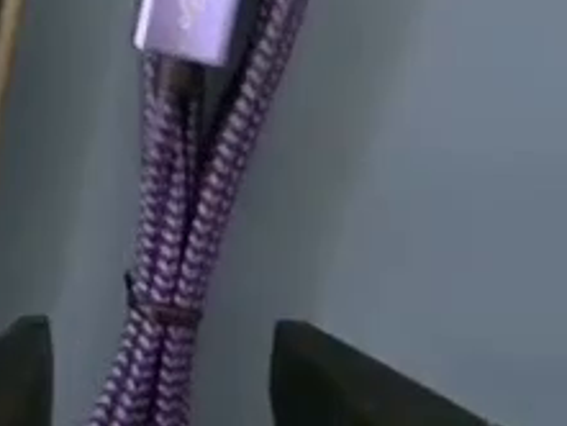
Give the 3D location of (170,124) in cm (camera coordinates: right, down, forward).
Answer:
(-1.9, -1.5, 13.9)

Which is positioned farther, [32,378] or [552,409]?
[552,409]

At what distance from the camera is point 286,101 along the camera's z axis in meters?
0.147

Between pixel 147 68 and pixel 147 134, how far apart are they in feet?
0.037

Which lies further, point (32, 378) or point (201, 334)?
point (201, 334)

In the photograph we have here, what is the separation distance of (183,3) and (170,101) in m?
0.016

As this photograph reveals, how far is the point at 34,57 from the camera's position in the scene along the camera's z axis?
0.146 meters

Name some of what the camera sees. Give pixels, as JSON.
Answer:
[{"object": "dark purple braided USB cable", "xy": [175, 281]}]

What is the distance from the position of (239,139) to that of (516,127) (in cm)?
4.6

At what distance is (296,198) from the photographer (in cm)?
14.7

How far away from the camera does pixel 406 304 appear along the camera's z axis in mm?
148

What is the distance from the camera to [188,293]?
140mm

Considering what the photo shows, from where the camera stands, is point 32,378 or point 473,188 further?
point 473,188

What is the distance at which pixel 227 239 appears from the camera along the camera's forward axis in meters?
0.146

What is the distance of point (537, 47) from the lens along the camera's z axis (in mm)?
149

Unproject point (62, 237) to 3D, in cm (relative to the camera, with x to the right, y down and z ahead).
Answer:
(-3.9, 0.4, 14.5)

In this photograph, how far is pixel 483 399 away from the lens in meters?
0.148

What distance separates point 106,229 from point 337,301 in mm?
42
